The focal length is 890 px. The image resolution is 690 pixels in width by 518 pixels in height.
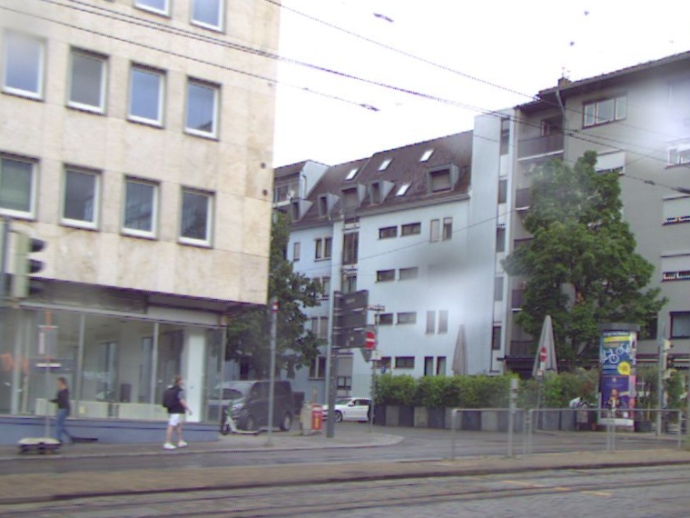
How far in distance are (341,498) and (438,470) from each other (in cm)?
358

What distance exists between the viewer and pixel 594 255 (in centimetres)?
4365

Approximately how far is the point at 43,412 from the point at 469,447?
9.24 meters

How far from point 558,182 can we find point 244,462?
3190 centimetres

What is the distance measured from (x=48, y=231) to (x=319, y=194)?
42690mm

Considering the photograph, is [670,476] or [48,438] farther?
[48,438]

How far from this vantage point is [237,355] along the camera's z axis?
227 ft

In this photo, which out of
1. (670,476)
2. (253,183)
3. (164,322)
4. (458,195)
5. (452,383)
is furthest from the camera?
(458,195)

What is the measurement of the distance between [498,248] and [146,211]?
28.1 meters

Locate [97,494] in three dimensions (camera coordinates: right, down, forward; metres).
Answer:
(-2.86, 2.61, 9.95)

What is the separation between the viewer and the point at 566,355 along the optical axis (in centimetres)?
4297

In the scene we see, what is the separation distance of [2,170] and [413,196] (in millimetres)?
37413

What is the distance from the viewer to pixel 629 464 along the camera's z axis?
48.5 ft

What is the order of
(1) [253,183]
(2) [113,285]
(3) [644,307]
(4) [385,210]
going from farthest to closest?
(4) [385,210] → (3) [644,307] → (1) [253,183] → (2) [113,285]

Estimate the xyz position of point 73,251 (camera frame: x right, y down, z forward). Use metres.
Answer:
(-6.58, -0.20, 21.35)

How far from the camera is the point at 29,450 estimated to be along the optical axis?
1828cm

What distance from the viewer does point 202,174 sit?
77.6 ft

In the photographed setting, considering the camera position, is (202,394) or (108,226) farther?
(202,394)

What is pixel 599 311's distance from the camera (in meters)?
42.3

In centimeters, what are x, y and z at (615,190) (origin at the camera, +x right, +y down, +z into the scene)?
(1358, -322, 4706)

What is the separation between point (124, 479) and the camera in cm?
1103

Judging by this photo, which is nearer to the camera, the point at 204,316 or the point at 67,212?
the point at 67,212

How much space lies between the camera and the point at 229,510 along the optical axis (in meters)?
9.14
